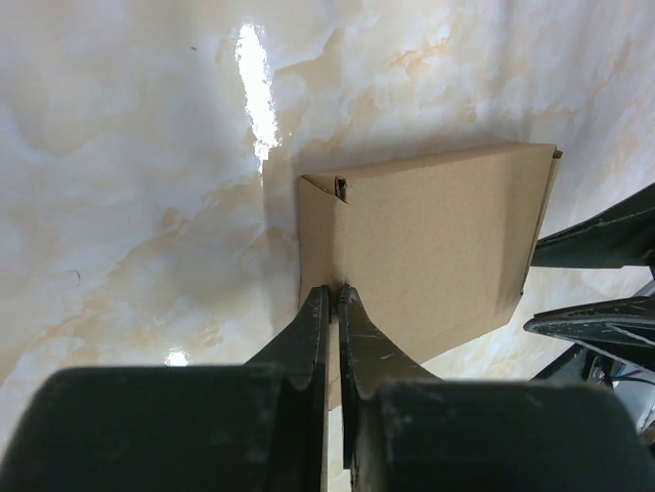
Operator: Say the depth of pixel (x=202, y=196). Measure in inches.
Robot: 5.1
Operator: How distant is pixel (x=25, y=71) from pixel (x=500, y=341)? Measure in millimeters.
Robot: 312
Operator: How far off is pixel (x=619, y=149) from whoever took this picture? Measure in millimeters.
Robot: 286
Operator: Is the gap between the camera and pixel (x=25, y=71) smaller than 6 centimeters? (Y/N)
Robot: N
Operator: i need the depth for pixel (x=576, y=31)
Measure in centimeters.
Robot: 20.3
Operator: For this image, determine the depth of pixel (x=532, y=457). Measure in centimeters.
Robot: 2.9
